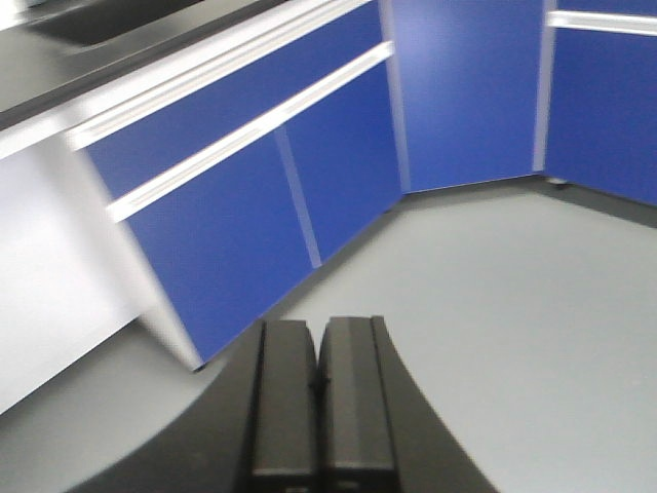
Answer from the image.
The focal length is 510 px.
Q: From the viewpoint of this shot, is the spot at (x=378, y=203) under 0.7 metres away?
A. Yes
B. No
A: B
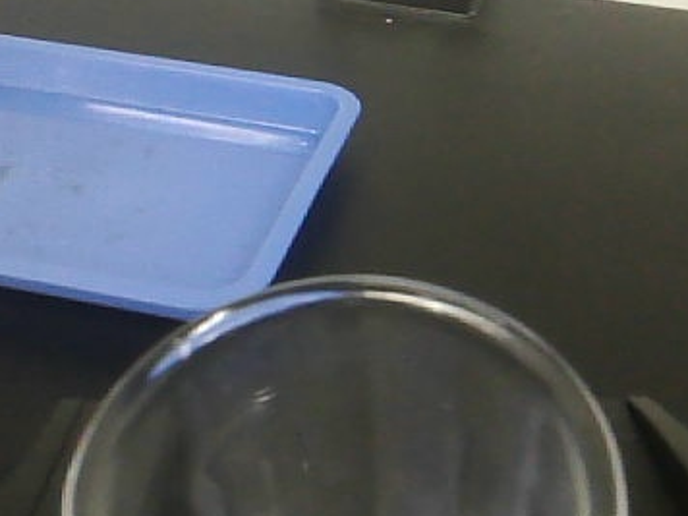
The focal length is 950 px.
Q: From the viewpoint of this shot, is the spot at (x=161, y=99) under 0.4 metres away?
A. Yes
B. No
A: B
